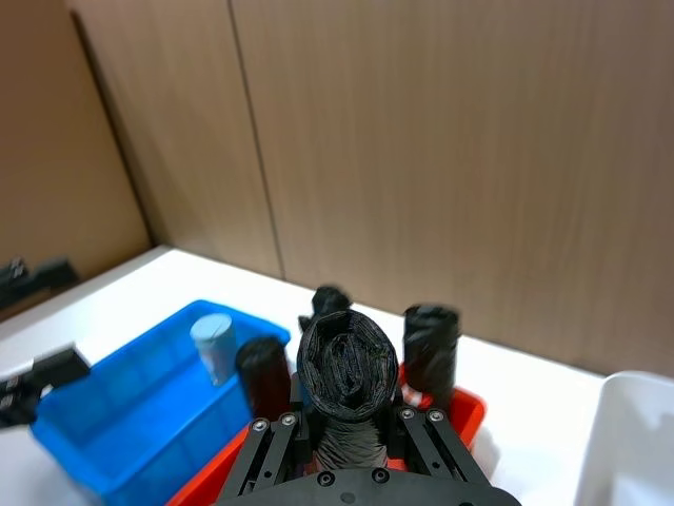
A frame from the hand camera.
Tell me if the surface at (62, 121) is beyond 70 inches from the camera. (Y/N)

N

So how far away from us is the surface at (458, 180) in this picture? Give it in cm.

47.4 centimetres

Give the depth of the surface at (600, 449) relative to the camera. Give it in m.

0.330 metres

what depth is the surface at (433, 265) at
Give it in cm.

54.5 centimetres

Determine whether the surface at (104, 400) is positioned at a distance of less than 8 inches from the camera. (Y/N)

N

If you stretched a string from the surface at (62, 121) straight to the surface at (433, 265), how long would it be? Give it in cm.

70.9 centimetres

